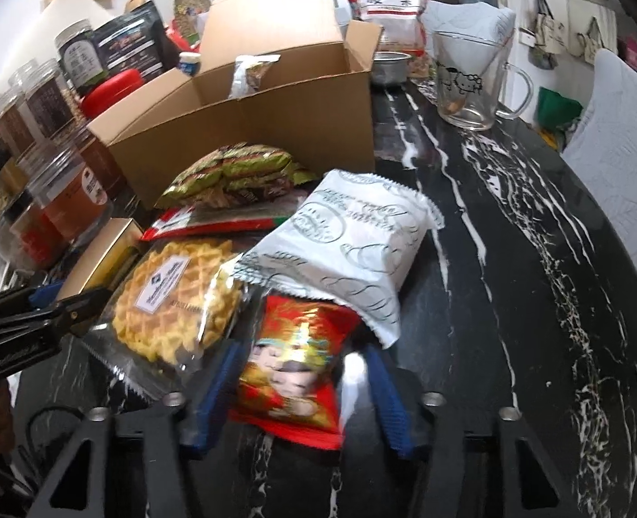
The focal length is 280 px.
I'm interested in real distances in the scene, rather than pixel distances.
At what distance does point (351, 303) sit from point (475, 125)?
27.5 centimetres

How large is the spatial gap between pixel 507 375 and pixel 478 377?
0.02 meters

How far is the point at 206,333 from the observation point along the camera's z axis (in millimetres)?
125

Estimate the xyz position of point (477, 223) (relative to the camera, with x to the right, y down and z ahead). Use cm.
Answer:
(11.2, -2.6, 16.9)

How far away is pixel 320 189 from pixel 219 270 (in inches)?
2.83

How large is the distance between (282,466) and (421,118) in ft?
1.15

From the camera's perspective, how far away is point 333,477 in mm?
91

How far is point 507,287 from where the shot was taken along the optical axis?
0.443 ft

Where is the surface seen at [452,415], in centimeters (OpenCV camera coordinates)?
(3.9, 4.4, 6.3)

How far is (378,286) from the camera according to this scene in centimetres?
11.2

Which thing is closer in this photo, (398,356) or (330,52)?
(398,356)

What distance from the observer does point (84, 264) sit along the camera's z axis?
15.5 centimetres

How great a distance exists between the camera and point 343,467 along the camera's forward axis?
0.09 metres

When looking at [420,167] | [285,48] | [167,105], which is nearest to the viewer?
[420,167]

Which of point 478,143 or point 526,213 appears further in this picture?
point 478,143

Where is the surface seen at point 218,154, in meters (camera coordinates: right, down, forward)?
(-0.063, -0.067, 0.157)

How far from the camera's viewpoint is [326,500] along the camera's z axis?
84 millimetres

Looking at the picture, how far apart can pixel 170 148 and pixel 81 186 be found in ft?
0.49

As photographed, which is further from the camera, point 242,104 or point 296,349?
point 242,104

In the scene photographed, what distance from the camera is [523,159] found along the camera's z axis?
215mm

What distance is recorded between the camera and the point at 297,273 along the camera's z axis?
0.13 meters

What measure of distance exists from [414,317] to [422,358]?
22 millimetres

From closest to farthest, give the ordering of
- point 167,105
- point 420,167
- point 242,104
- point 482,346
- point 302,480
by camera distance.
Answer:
point 302,480
point 482,346
point 242,104
point 420,167
point 167,105
